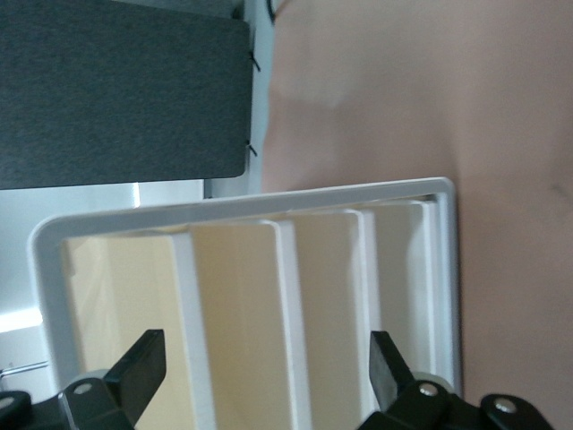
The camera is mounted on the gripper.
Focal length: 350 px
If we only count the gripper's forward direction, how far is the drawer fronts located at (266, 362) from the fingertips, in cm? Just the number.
6.7
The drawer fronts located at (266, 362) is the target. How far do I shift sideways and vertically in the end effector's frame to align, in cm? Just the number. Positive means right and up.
[-0.5, -4.1]
